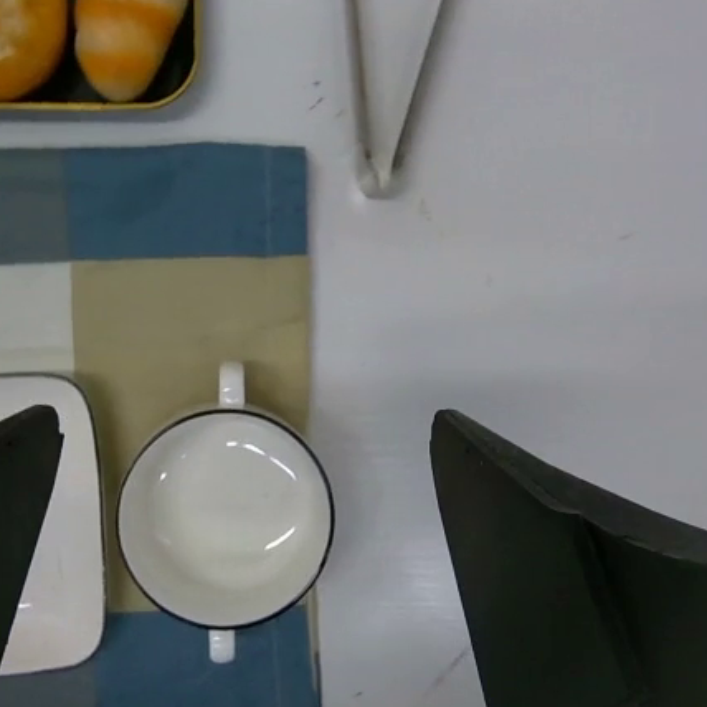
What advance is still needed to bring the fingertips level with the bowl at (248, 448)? about 9.8 cm
